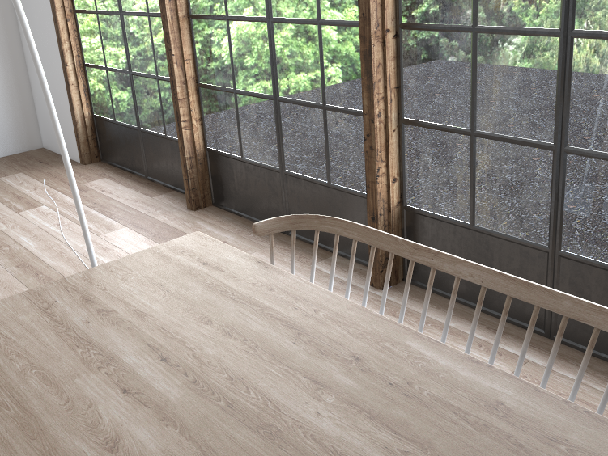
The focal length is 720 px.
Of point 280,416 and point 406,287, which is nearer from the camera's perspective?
point 280,416

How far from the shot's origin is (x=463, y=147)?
3.09 metres

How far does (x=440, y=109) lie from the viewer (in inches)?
123

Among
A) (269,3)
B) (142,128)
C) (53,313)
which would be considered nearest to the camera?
(53,313)

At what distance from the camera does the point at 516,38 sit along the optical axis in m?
2.74

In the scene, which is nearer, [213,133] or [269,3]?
[269,3]

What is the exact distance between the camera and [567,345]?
2.98 m

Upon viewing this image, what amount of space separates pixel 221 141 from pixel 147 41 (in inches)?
39.5

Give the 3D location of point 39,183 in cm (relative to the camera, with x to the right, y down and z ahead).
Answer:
(-212, -35, 572)

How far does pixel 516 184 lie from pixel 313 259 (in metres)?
1.06

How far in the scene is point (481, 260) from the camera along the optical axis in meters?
3.21

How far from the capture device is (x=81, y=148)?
6095mm

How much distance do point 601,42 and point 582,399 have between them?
1.29 meters

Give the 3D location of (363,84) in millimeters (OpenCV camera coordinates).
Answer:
(270, -654, 3238)

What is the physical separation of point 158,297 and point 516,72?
5.46ft

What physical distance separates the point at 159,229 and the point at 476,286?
2178 millimetres

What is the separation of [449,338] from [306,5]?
1792 mm

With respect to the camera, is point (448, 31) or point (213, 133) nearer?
point (448, 31)

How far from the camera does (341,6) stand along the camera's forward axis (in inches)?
134

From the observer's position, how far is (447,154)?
10.4ft

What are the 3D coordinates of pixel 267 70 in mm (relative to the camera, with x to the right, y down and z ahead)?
(-208, -887, 4007)

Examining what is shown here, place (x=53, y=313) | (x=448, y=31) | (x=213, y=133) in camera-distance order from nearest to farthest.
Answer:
(x=53, y=313) < (x=448, y=31) < (x=213, y=133)

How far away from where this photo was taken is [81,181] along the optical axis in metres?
5.70
